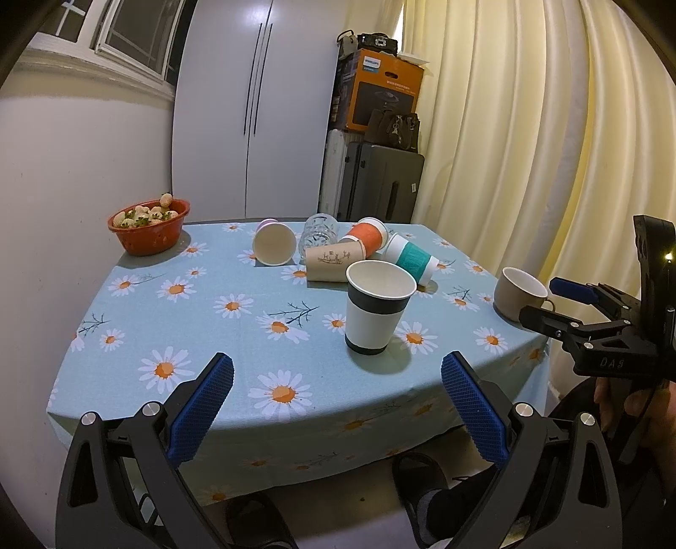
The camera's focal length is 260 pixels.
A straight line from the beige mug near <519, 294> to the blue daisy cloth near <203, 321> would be forty-seven centimetres long.
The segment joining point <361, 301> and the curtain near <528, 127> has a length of one hundred seven centimetres.
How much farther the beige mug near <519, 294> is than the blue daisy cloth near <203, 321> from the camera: six centimetres.
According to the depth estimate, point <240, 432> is twenty centimetres from the camera.
